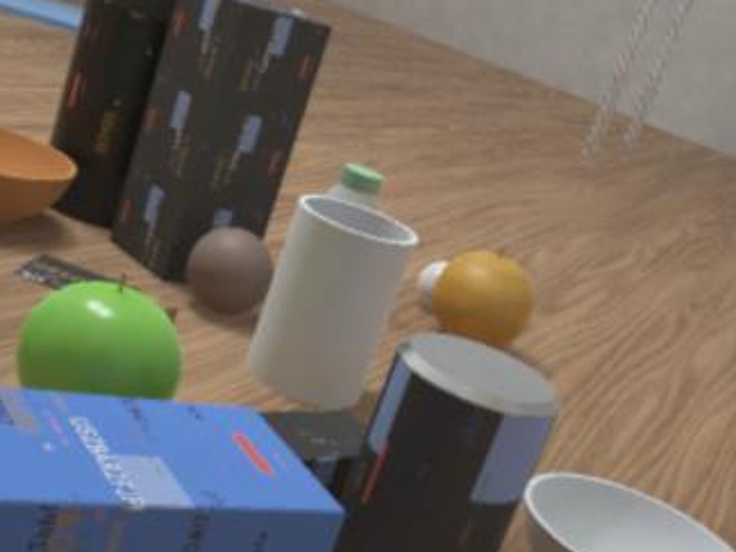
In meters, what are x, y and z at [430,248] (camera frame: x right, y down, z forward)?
(0.060, -0.026, 1.222)

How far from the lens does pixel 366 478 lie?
0.528 m

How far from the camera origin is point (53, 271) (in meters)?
0.796

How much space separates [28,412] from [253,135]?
491 millimetres

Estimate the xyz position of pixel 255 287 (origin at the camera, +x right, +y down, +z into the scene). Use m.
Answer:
(-0.073, 0.007, 0.809)

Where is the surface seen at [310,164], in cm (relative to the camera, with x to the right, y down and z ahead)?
(-6.5, -12.4, 141.2)

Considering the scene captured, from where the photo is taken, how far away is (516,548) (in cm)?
63.9

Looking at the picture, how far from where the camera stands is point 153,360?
0.569m

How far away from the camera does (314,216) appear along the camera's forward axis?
71.2cm

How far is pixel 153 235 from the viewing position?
2.821 ft

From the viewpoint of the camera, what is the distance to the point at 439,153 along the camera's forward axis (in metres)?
1.814

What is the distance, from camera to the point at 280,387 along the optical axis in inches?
28.77

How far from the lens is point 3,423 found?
368 millimetres
